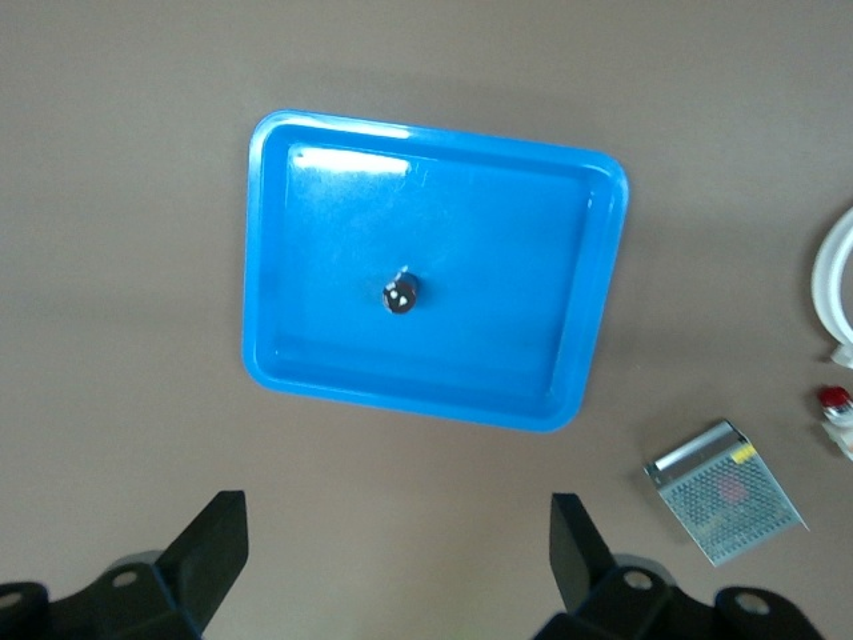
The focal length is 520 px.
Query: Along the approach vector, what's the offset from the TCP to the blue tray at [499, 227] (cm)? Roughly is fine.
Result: 34 centimeters
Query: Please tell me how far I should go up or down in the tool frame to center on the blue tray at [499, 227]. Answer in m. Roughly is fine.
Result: 0.13 meters up
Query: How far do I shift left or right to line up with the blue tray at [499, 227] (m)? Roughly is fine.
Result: 0.07 meters to the right
